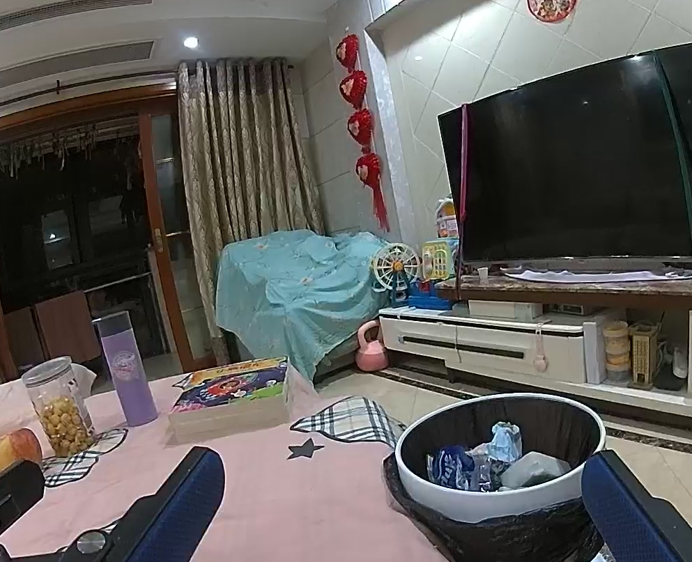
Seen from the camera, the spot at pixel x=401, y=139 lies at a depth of 239cm.
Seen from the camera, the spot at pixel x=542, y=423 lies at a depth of 42cm.
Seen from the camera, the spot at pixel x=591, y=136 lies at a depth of 125cm.
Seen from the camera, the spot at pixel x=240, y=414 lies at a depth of 57cm.
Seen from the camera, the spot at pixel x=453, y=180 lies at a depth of 182cm.
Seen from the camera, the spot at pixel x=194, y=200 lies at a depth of 277cm.
